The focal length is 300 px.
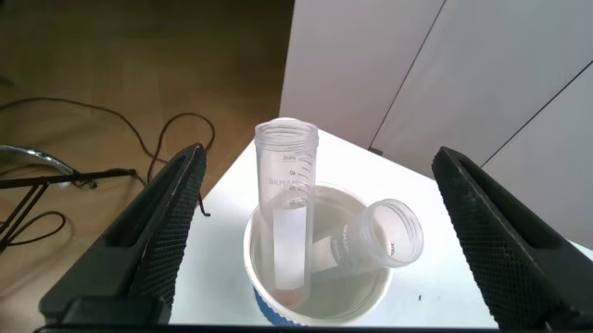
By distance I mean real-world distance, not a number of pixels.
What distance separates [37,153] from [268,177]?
3.999ft

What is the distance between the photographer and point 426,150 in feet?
3.723

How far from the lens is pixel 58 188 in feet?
3.361

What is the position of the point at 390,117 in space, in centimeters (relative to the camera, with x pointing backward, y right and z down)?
(-108.1, 35.9, -17.5)

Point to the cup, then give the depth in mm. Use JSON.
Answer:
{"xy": [315, 277], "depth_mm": 151}

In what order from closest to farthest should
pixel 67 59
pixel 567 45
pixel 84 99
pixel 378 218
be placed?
1. pixel 378 218
2. pixel 567 45
3. pixel 84 99
4. pixel 67 59

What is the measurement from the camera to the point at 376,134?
1.162 metres

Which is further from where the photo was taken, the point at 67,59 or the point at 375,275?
the point at 67,59

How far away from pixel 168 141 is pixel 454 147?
3.658 ft

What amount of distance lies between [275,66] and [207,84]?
401 mm

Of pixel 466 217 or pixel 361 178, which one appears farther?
pixel 361 178

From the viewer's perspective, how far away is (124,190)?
105.0 centimetres

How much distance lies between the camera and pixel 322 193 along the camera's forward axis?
0.557ft

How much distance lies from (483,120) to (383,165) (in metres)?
0.855

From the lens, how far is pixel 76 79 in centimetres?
141.9

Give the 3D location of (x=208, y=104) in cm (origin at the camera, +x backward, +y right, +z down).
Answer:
(-140.7, -39.0, -28.5)

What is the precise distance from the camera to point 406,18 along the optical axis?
82.5 cm

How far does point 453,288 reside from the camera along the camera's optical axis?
24.1 cm
